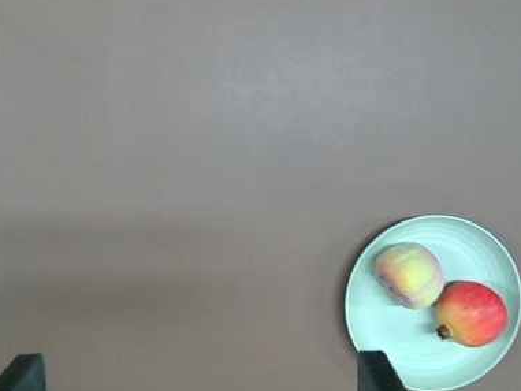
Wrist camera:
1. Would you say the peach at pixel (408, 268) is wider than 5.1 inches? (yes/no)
no
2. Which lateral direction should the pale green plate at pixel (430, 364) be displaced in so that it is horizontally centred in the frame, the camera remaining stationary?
left
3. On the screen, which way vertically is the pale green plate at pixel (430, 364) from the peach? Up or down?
down
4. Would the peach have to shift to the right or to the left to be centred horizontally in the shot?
left
